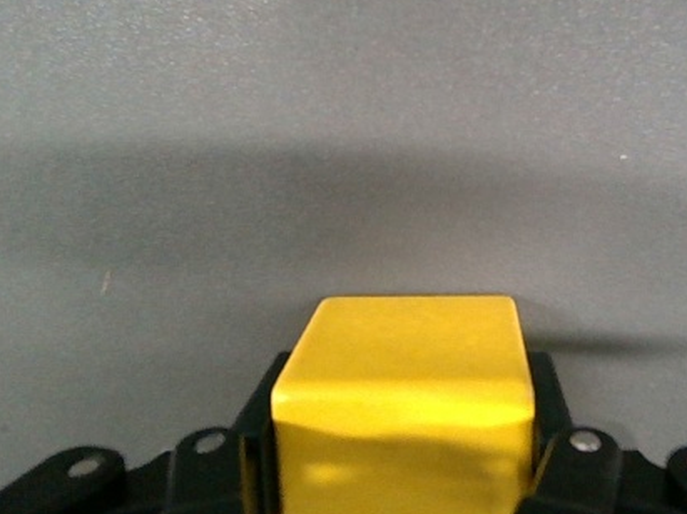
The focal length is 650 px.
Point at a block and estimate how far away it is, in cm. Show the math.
Pixel: (400, 374)
Edges: (274, 429), (535, 429)
Span in pixels = 535 - 274 = 261 px
Physical span ~ 4.9 cm
Depth = focal length * physical span / span in pixels = 650 * 4.9 / 261 = 12.2 cm
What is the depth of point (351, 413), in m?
0.120
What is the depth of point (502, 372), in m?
0.127
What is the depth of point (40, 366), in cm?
17.4
